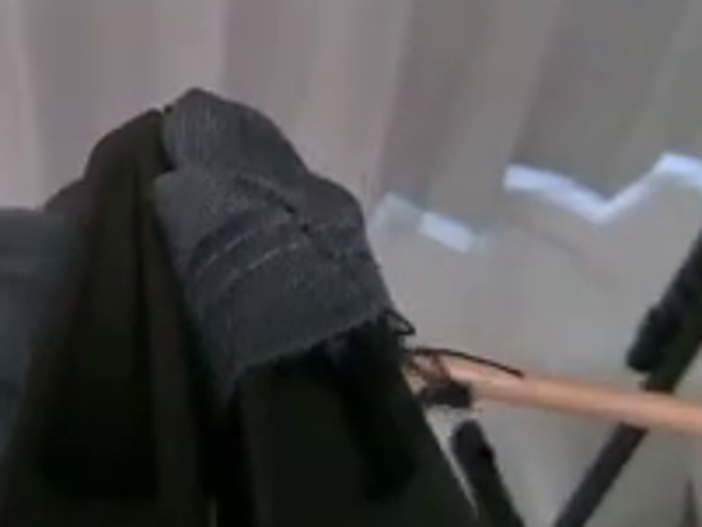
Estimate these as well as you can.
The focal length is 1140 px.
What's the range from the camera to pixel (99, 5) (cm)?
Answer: 126.1 cm
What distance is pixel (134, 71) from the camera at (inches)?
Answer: 53.7 in
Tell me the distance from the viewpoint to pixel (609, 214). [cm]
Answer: 173.2 cm
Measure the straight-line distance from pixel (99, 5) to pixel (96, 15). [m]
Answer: 0.015 m
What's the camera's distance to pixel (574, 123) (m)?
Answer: 1.625 m
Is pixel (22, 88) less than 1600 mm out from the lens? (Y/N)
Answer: Y
